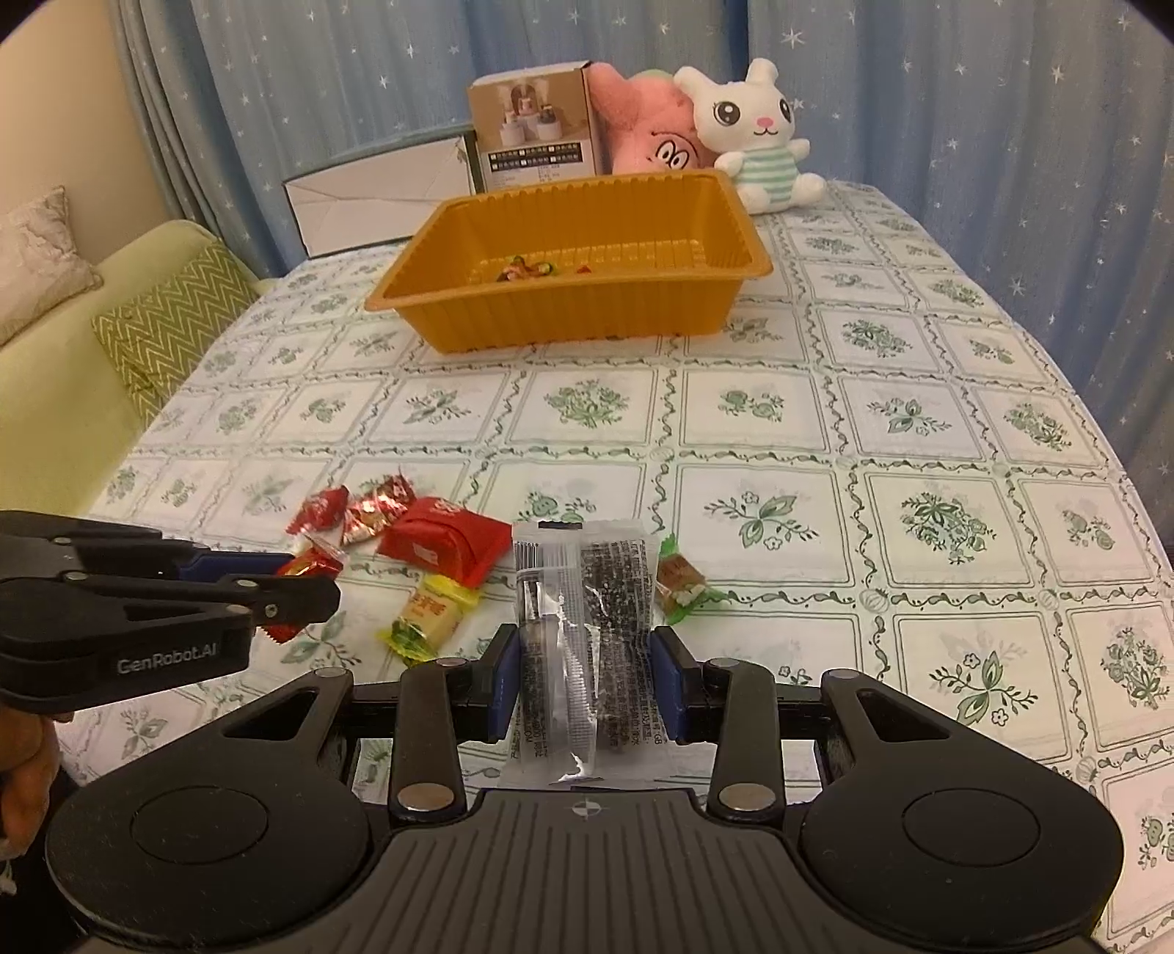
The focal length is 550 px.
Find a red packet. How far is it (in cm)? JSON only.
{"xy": [438, 534], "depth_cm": 24.4}
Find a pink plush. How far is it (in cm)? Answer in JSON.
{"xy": [646, 114], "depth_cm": 49.4}
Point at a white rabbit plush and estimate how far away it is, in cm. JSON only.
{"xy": [743, 120], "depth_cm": 44.5}
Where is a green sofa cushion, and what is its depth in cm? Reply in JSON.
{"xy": [156, 336], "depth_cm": 92.2}
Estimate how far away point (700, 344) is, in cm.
35.9
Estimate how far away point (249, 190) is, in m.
1.075
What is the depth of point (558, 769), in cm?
12.4
